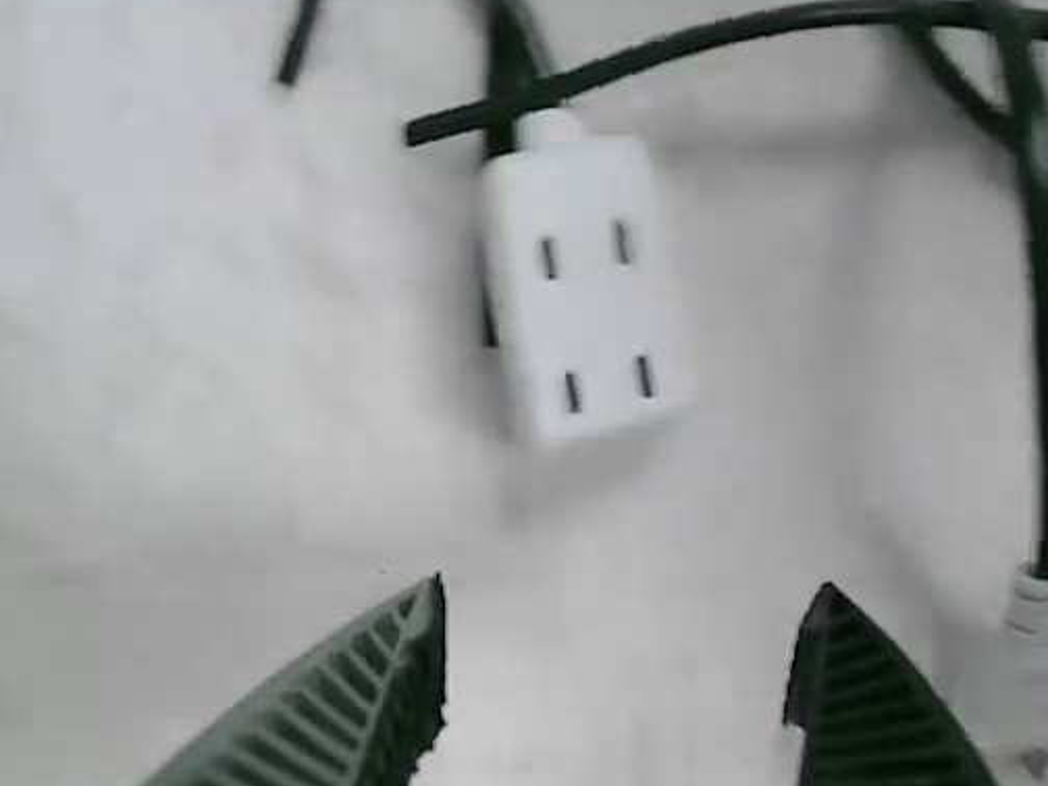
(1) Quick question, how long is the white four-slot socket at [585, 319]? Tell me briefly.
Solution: close to 53 millimetres
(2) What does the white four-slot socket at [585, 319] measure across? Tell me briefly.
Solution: About 33 millimetres across.
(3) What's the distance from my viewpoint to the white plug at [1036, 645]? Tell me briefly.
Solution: Depth: 179 millimetres.
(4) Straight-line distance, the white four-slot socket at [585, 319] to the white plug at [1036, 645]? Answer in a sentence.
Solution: It's about 106 millimetres.
